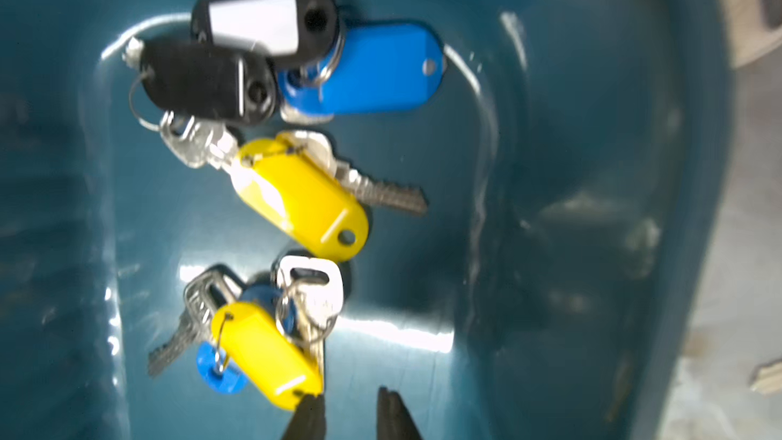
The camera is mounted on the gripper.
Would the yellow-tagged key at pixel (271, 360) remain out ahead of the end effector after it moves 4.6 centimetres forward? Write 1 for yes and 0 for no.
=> 0
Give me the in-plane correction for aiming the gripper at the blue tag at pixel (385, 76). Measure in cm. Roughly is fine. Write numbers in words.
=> One centimetre right, seven centimetres up.
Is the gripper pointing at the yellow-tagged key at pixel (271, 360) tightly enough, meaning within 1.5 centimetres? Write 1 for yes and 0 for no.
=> 0
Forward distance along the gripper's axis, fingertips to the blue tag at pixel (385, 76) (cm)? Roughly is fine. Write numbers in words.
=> Five centimetres.
